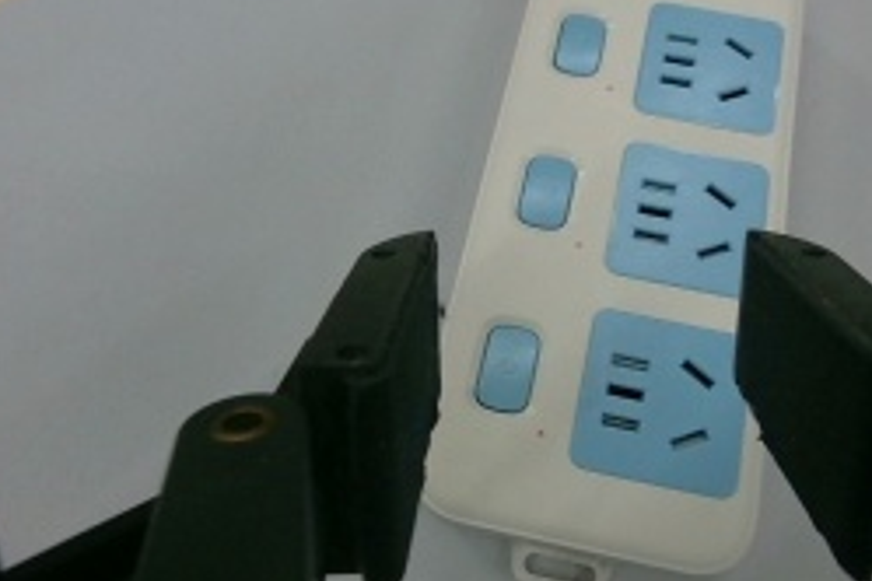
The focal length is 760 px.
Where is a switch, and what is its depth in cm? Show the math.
Pixel: (506, 365)
Edges: (498, 411), (517, 326)
Apparent span = sqrt((517 - 498)**2 + (411 - 326)**2) = 87 px
Physical span ~ 1.8 cm
Distance = focal length * physical span / apparent span = 760 * 1.8 / 87 = 15.7 cm
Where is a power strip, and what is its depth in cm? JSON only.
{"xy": [642, 236], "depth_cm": 17.2}
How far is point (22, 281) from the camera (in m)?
0.200
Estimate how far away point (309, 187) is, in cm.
21.2
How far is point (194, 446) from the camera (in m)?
0.066
